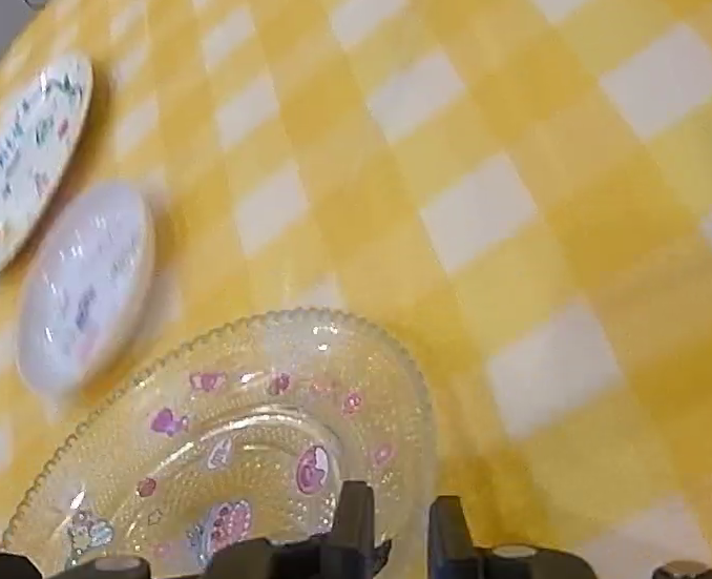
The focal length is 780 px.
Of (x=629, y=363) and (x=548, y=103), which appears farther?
(x=548, y=103)

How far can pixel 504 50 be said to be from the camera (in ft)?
0.77

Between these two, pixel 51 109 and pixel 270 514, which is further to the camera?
pixel 51 109

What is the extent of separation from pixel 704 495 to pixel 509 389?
0.06 metres

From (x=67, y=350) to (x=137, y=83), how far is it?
146 mm

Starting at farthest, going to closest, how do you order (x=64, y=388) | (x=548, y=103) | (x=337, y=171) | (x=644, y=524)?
(x=64, y=388) > (x=337, y=171) > (x=548, y=103) > (x=644, y=524)

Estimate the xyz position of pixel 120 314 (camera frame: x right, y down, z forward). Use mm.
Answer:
(-88, 9, 286)

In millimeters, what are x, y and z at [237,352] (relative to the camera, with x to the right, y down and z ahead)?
(-32, 17, 213)

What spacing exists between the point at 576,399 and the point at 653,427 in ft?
0.07

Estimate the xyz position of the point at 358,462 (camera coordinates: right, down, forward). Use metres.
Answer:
(0.000, 0.040, 0.180)

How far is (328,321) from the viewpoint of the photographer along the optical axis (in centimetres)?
20.3

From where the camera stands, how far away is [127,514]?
0.21m

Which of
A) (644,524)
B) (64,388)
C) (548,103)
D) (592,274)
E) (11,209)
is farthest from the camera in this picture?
(11,209)

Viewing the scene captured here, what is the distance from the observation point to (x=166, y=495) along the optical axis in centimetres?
20.7

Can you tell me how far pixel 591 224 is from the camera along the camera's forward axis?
193mm

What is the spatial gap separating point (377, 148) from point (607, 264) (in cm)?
9.3

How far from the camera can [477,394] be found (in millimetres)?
195

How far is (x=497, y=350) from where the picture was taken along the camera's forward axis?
7.75 inches

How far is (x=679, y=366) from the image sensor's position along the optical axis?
165 mm

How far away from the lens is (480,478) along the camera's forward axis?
7.32 inches

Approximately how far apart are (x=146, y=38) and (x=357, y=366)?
0.28m

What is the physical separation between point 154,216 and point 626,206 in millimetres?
200
